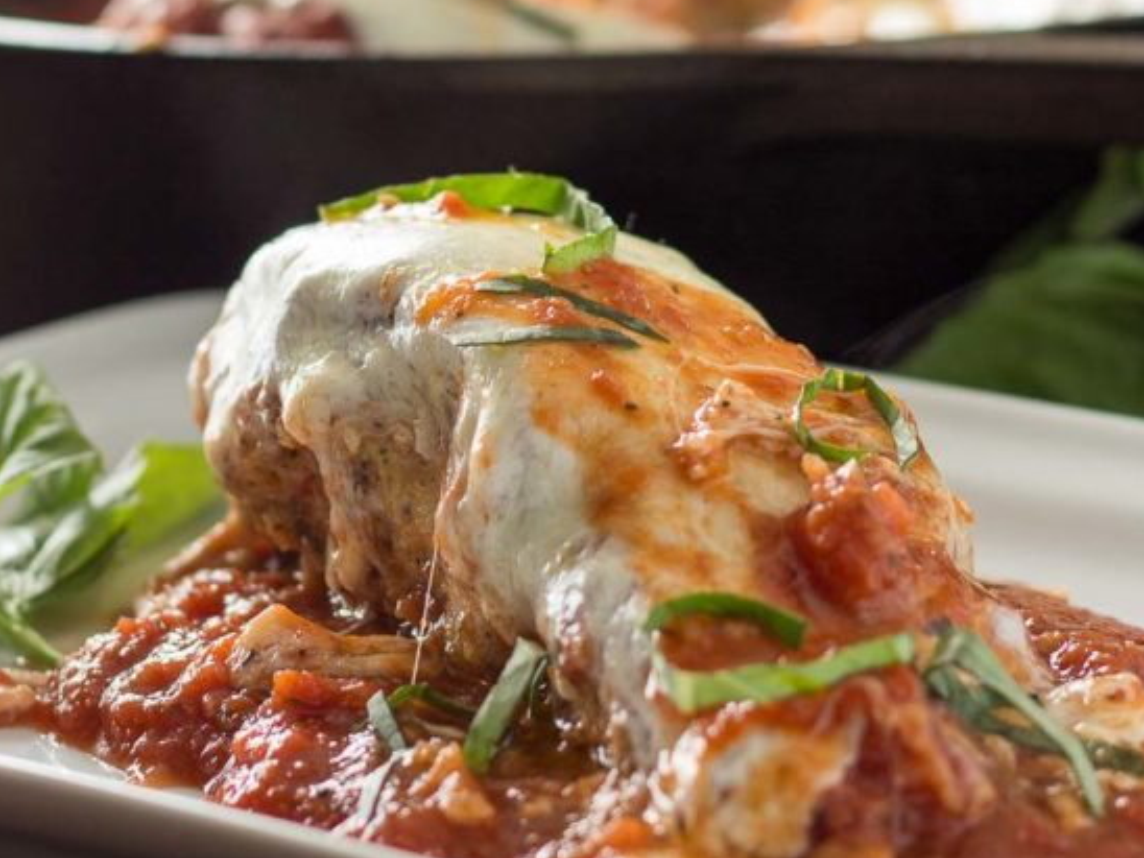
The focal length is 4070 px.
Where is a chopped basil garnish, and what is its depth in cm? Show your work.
Location: (506, 199)
Edge pixels: (322, 203), (616, 228)
Size in pixels = √((616 − 322)² + (228 − 203)²) = 295 px
Physical size ≈ 3.3 cm
Distance from the camera = focal length × physical size / size in pixels = 4070 × 3.3 / 295 = 45.5 cm
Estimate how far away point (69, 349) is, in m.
0.536
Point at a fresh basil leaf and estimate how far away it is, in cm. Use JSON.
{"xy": [1101, 337], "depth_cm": 55.5}
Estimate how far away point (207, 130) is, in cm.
55.2
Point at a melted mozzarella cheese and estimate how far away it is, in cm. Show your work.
Location: (529, 472)
Edge pixels: (247, 274), (850, 729)
Size in pixels = √((850 − 247)² + (729 − 274)²) = 755 px
Physical size ≈ 7.8 cm
Distance from the camera = focal length × physical size / size in pixels = 4070 × 7.8 / 755 = 42.0 cm
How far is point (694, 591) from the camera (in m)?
0.397
